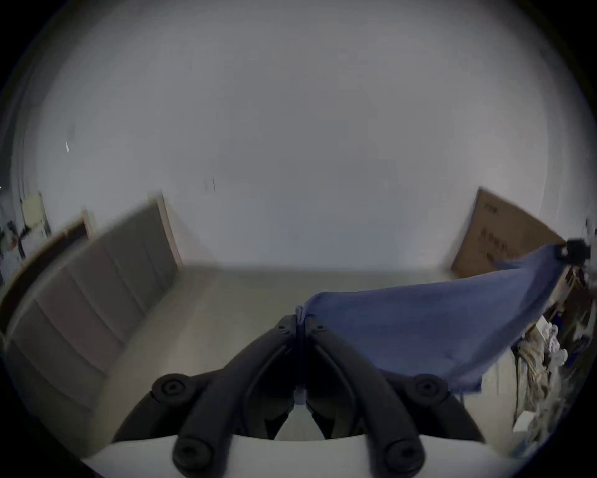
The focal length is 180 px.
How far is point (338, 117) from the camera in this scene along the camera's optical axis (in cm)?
48.3

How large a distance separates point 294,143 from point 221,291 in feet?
1.973

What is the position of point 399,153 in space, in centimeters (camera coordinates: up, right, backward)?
(31.2, 36.1, -52.2)

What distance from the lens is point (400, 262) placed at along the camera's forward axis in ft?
2.454

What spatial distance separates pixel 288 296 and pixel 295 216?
0.297m

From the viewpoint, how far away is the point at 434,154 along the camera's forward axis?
503mm

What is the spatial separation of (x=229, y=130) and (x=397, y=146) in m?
0.596

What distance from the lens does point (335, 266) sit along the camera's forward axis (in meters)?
0.767

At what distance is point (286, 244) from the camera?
2.369ft

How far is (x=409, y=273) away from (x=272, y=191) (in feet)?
2.359

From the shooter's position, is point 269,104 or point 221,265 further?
point 221,265

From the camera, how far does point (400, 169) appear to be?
55.0cm

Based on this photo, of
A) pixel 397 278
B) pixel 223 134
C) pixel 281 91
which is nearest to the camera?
pixel 281 91

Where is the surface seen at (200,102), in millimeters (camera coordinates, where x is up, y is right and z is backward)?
(503, -362, -451)

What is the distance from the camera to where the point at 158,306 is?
515 mm

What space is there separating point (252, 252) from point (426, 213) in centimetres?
77.6

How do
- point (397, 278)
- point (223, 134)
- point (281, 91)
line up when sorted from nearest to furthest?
point (281, 91), point (223, 134), point (397, 278)

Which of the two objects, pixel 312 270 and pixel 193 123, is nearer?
pixel 193 123

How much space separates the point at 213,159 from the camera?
1.842 feet

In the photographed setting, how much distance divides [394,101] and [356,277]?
0.706 meters

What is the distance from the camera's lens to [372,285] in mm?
671

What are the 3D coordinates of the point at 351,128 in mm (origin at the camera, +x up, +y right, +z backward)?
(371, 175, -499)
